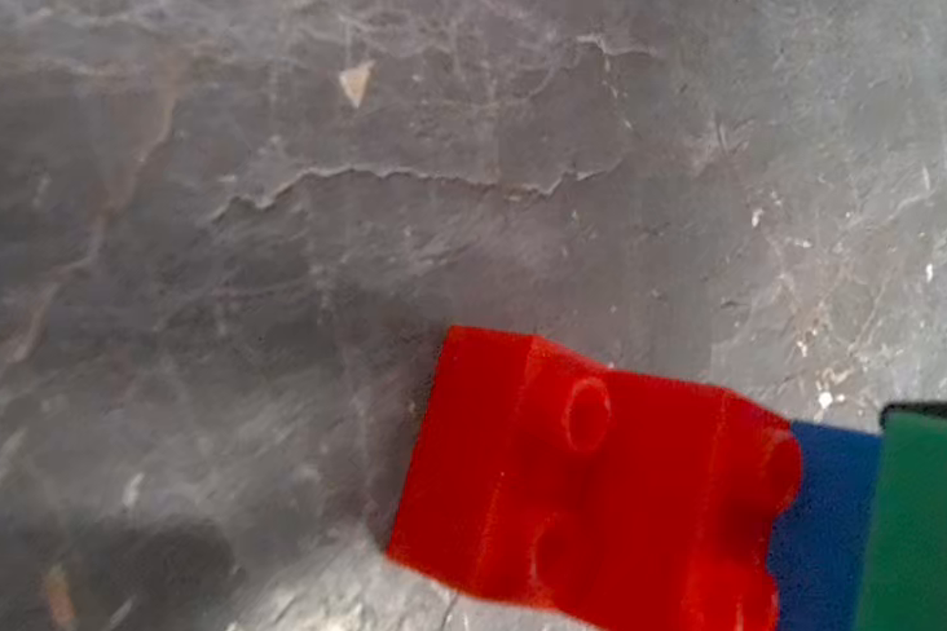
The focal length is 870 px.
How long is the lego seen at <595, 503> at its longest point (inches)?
Somewhere around 2.0 inches.
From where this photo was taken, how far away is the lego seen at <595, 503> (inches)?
The lego seen at <595, 503> sits about 4.6 inches away.
